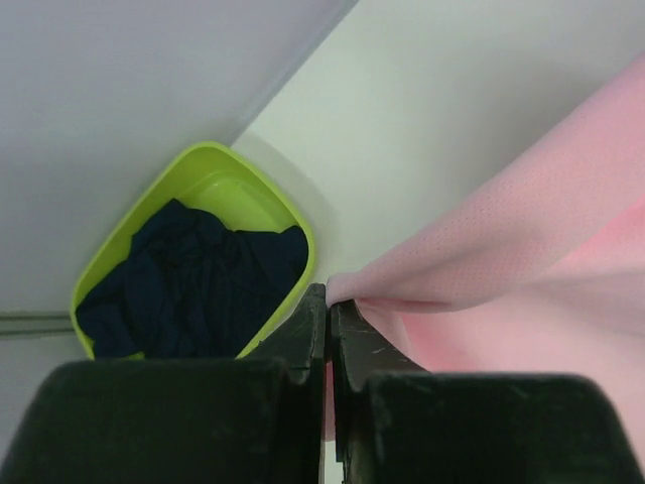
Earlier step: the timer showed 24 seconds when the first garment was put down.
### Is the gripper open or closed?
The gripper is closed.

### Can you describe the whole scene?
A black two-fingered gripper at the bottom of the view is holding a piece of pink fabric that stretches off to the right. To the left, a lime-green plastic container holds a crumpled dark navy cloth. The surface beneath is pale, with a plain greyish area at the upper left.

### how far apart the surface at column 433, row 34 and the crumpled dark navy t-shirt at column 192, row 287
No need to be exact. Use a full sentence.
The Euclidean distance from the surface at column 433, row 34 to the crumpled dark navy t-shirt at column 192, row 287 measures 512 millimeters.

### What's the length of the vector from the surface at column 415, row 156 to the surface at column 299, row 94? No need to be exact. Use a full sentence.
The actual distance between the surface at column 415, row 156 and the surface at column 299, row 94 is close to 213 millimeters.

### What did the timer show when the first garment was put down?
24 seconds

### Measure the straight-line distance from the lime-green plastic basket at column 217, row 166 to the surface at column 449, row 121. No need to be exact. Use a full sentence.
Taking depth into account, the lime-green plastic basket at column 217, row 166 and the surface at column 449, row 121 are 345 millimeters apart.

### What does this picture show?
A dark gripper pinches a piece of pink fabric over a pale surface, with a lime-green container of dark navy cloth nearby.

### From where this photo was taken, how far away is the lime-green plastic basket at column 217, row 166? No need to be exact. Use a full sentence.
In this image, the depth of the lime-green plastic basket at column 217, row 166 is roughly 599 millimeters.

